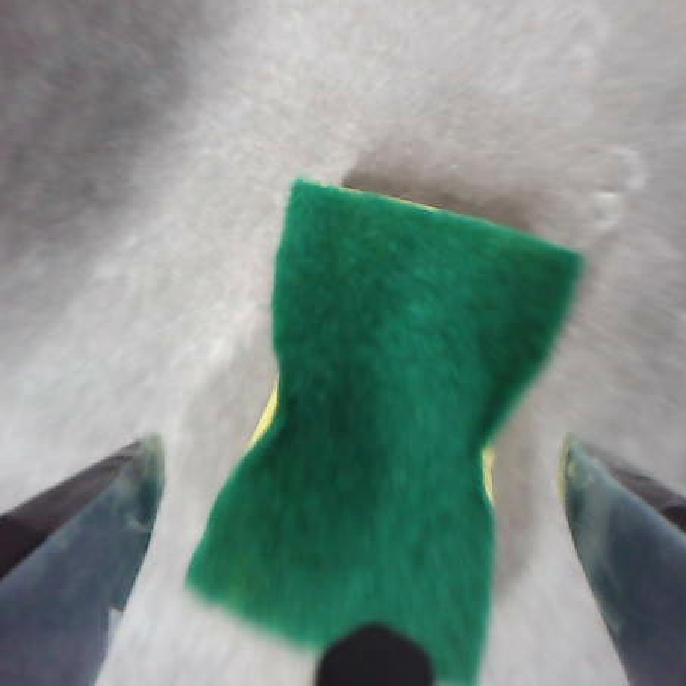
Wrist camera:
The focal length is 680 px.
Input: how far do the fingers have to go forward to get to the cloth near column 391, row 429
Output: 1.5 centimeters.
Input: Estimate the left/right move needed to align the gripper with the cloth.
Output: Right: 0.6 centimeters.
